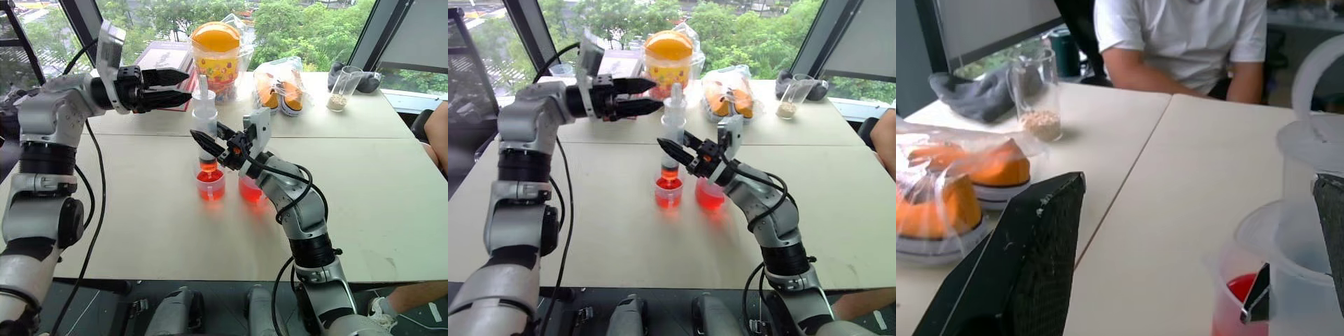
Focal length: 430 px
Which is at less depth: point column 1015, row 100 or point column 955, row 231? Point column 955, row 231
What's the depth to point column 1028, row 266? ~2.7 inches
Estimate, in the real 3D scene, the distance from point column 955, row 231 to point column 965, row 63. ~32.2 inches
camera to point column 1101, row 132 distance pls ~25.2 inches
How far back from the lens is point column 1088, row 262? ~16.5 inches
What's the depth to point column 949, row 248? ~15.9 inches
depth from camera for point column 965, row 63 ~43.6 inches
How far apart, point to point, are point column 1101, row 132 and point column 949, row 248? ~11.6 inches
